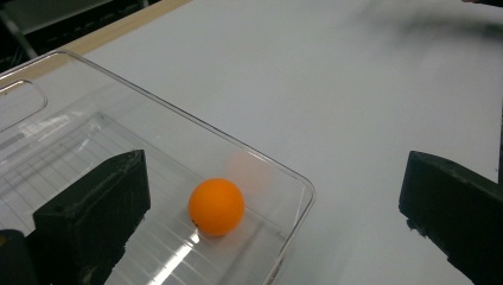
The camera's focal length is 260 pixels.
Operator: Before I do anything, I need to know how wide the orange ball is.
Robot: 0.038 meters, roughly.
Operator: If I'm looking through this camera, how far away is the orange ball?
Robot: Roughly 0.172 meters.
